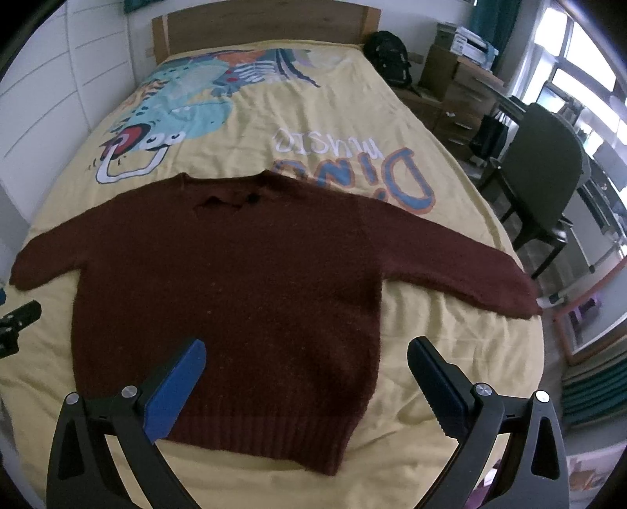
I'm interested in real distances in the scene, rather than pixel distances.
Q1. What's the spatial distance between point [192, 326] and point [484, 283]?
A1. 0.490 m or so.

Q2. Range to point [398, 166]?
A2. Close to 0.526 m.

Q3. farther from camera: point [216, 389] than point [275, 105]?
A3. No.

Q4. I need to know: is point [192, 326] nearer the camera than point [484, 283] is?
A4. Yes.

Q5. does point [331, 286] sit further than 0.5 m away from the lens
A5. No.

Q6. From the camera, how far is point [443, 300]?
A6. Roughly 0.345 m.

